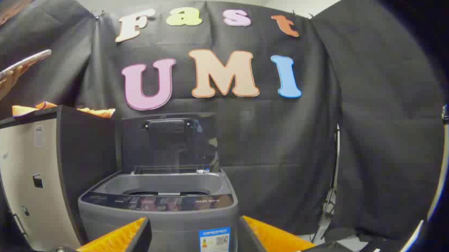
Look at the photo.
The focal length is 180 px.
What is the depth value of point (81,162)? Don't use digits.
thirty-four centimetres
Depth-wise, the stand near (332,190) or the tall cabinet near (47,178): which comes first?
the tall cabinet
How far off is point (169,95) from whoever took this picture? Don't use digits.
seventy-five centimetres
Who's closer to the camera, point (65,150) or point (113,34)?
point (65,150)
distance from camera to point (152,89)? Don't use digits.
seventy-five centimetres
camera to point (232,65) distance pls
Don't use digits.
eighty centimetres
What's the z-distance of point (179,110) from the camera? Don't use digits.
seventy-five centimetres
